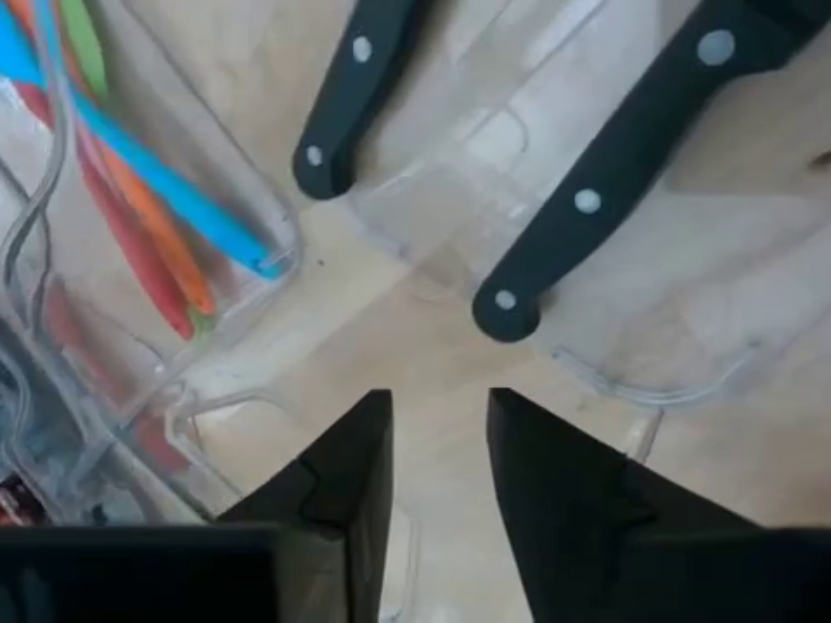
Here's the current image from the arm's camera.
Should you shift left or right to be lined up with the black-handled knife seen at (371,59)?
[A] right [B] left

[B] left

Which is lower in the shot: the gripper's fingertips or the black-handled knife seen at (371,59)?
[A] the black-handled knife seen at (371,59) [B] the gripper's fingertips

[B] the gripper's fingertips

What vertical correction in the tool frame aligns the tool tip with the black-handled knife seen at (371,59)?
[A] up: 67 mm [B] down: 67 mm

[A] up: 67 mm

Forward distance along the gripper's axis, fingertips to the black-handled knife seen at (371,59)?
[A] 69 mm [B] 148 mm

[A] 69 mm

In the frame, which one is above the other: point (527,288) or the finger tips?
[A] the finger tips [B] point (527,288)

[B] point (527,288)

